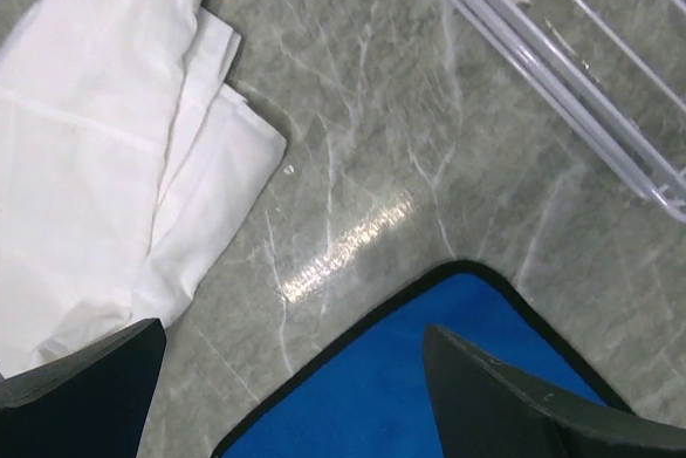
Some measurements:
Query: Right or left: which direction should I push the dish rack at (539, 53) to close its gap with the photo's centre line?
Result: Left.
Query: Where would the dish rack at (539, 53) land, top or bottom, once the image is given a quarter-turn clockwise?
Result: Bottom.
